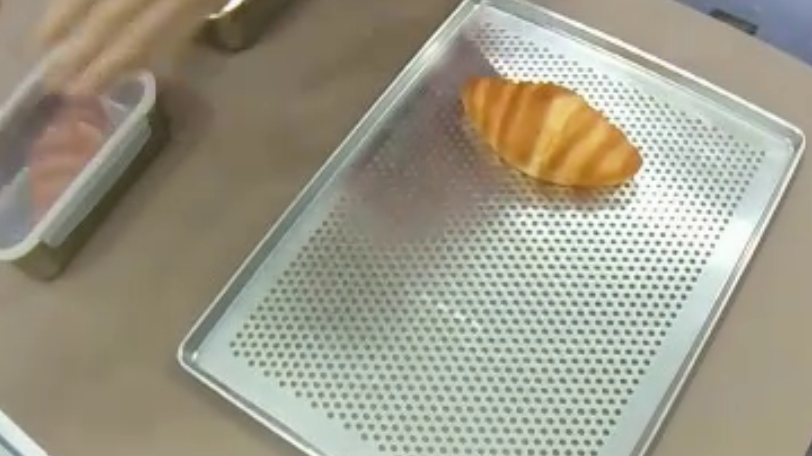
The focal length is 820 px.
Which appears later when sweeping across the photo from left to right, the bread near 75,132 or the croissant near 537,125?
the croissant
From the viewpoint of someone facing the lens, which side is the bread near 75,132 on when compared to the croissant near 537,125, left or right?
right
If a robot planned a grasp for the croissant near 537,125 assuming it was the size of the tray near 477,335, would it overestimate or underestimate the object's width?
overestimate
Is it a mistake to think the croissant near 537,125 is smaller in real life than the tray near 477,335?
no
